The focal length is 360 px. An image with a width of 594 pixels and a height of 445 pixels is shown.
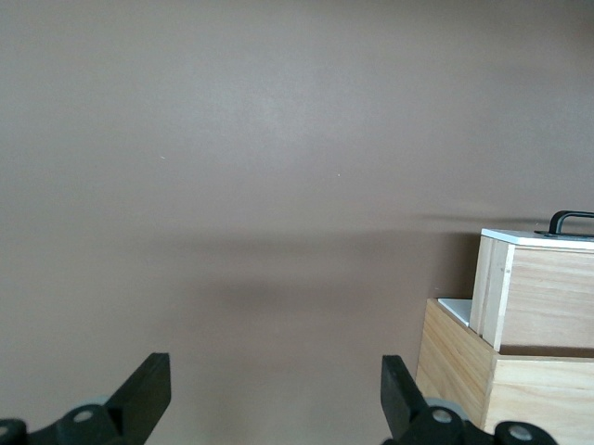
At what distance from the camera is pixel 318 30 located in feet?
1.790

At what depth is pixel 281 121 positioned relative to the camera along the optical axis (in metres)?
0.564

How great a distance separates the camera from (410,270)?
619 mm

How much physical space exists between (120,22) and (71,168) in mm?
230

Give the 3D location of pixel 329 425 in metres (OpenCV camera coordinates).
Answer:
(0.055, 0.368, 0.659)

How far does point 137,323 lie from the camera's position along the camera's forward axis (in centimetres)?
60.2

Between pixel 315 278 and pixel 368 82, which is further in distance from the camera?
pixel 315 278

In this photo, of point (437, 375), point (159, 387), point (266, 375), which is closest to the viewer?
point (159, 387)

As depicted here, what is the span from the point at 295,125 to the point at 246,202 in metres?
0.145

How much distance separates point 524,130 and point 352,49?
1.040 feet

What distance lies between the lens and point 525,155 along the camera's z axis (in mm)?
600

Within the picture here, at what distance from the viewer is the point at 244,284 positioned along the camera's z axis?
23.75 inches

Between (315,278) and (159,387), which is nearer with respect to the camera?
(159,387)

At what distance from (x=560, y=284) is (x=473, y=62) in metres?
0.360

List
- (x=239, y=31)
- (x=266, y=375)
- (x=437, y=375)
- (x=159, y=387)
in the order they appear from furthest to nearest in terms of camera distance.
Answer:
1. (x=266, y=375)
2. (x=437, y=375)
3. (x=239, y=31)
4. (x=159, y=387)

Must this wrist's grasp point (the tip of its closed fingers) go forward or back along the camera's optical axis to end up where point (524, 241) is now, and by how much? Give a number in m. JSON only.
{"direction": "forward", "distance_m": 0.272}

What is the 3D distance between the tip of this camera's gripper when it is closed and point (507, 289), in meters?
0.404

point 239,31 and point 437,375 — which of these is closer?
point 239,31

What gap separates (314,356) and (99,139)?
50.0cm

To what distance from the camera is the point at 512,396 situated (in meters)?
0.439

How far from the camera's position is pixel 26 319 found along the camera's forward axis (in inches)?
23.15

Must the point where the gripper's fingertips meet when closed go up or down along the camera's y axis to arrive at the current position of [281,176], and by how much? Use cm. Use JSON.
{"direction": "up", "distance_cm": 14.2}

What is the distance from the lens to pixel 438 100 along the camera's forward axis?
575mm

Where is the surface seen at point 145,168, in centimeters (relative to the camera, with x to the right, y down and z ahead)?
(-24.2, -9.1, 56.1)

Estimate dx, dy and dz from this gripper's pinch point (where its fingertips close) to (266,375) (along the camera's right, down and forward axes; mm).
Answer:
(-48, 200, 469)

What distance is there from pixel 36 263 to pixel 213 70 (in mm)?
418

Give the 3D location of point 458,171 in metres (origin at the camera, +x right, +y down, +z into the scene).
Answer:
(0.263, -0.091, 0.597)
